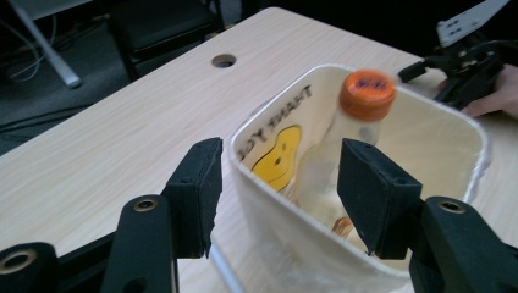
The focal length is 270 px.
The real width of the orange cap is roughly 2.6 centimeters.
